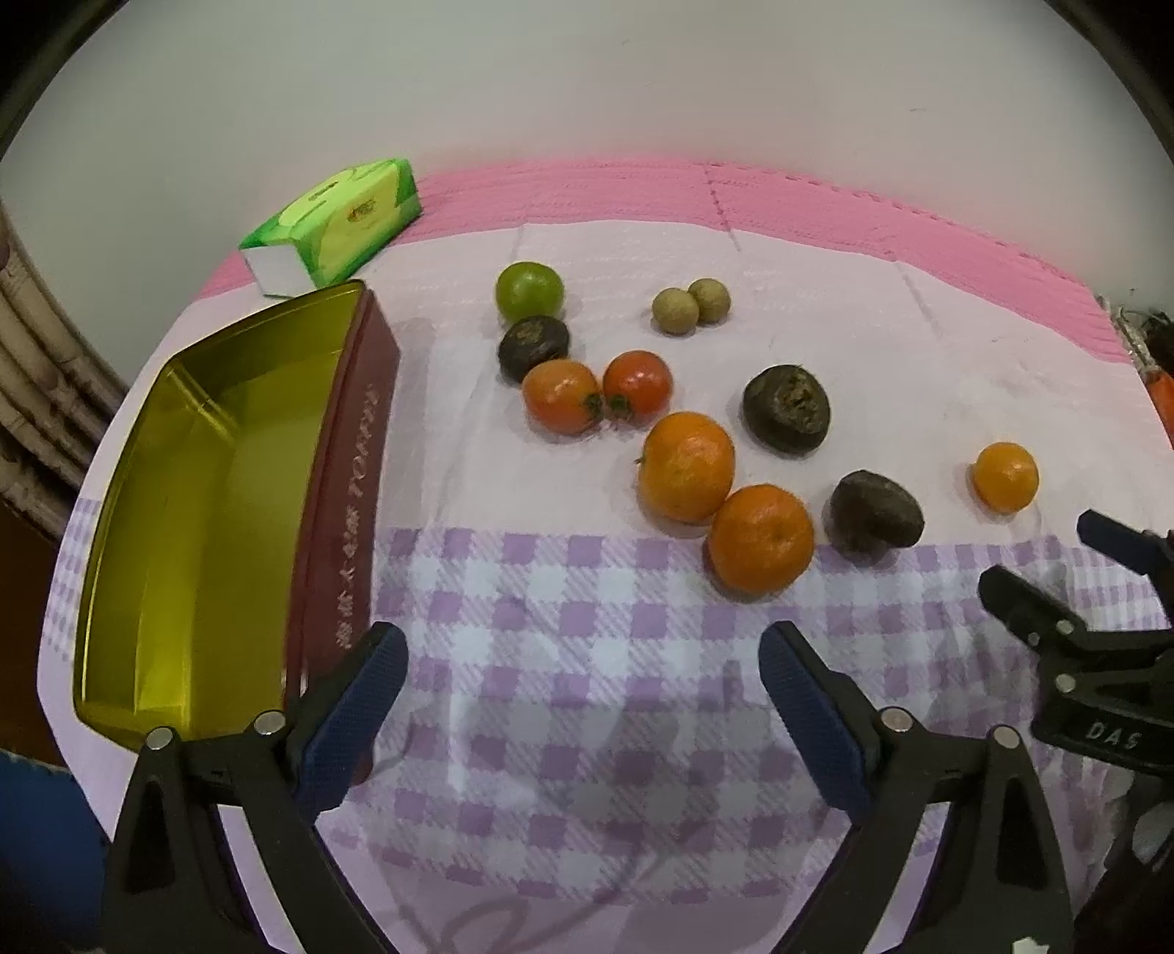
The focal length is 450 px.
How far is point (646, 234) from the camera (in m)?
0.278
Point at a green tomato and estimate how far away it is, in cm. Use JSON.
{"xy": [527, 289], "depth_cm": 21.1}
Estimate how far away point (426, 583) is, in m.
0.168
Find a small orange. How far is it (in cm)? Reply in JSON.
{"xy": [687, 465], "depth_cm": 14.9}
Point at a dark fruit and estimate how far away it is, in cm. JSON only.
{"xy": [784, 402], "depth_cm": 17.4}
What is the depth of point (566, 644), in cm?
15.5
